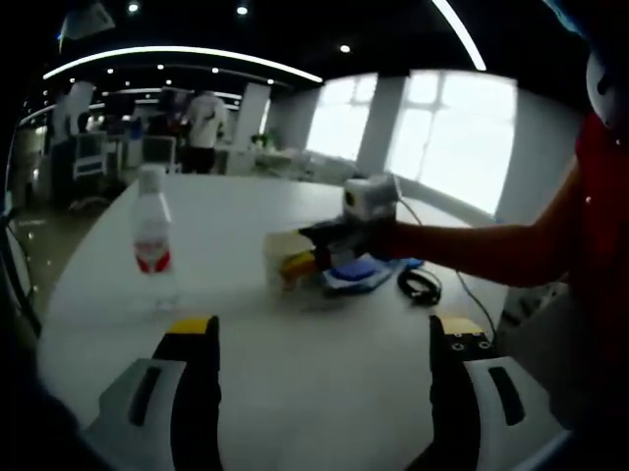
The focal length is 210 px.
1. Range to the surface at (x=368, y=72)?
Roughly 298.8 cm.
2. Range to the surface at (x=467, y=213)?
Roughly 202.2 cm.
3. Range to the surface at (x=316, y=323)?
Roughly 26.5 cm.
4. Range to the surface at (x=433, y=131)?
Roughly 227.1 cm.
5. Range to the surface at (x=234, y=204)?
Roughly 61.5 cm.
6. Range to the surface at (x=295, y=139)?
Roughly 487.1 cm.
